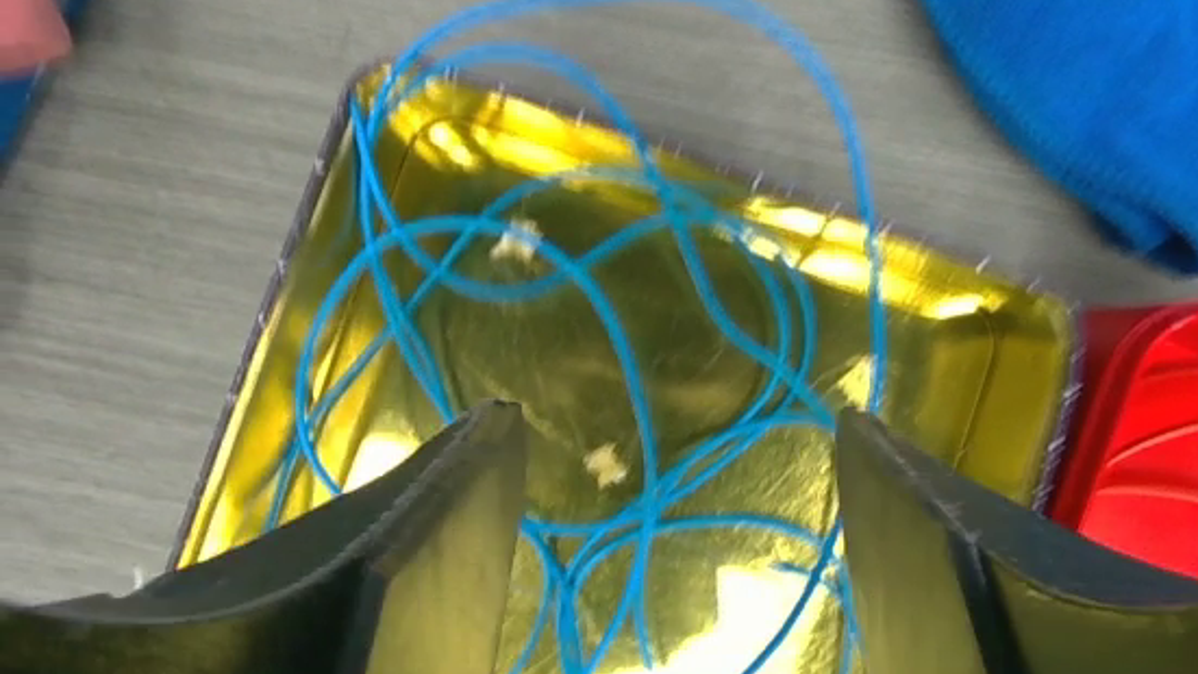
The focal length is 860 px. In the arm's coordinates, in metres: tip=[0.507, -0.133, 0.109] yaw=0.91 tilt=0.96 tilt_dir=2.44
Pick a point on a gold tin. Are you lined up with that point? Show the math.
Gold tin: at (957, 309)
Where the gripper would land if lowered vertically: (665, 416)
Gap right in the image ≈ 0.079 m
Gap up in the image ≈ 0.029 m
Image right, in the arm's axes = (cos(yaw), sin(yaw)) = (cos(0.91), sin(0.91)) = (0.614, 0.790)
Image up, in the arm's axes = (-sin(yaw), cos(yaw)) = (-0.790, 0.614)
Move = gap right × image right + gap up × image up = 0.079 × (0.614, 0.790) + 0.029 × (-0.790, 0.614) = (0.026, 0.080) m
New position = tip + move = (0.507, -0.133) + (0.026, 0.080) = (0.533, -0.053) m
Distance to move = √(0.026² + 0.080²) = 0.084 m
Lined up (within 0.02 m)? 0.084 ≥ 0.02, so no
